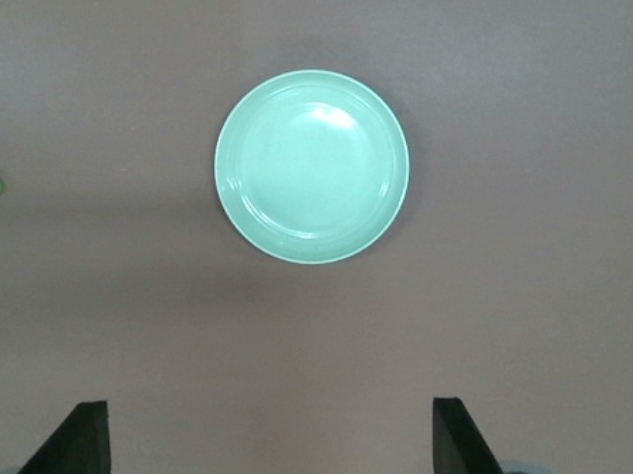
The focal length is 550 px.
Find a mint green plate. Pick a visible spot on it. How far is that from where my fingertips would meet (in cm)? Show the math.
Where the fingertips would meet: at (270, 409), depth: about 16.4 cm
Mint green plate: at (311, 151), depth: about 57.8 cm
Forward = object depth - fingertip depth = 57.8 - 16.4 = 41.4 cm
Right of the fingertips: about 1.6 cm
Down from the fingertips: about -12.1 cm
Straight-line distance = sqrt(forward^2 + right^2 + down^2) = sqrt(41.4^2 + 1.6^2 + (-12.1)^2) = 43.2 cm
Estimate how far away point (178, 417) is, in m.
0.634
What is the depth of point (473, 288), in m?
0.596
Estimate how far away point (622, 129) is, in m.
0.562
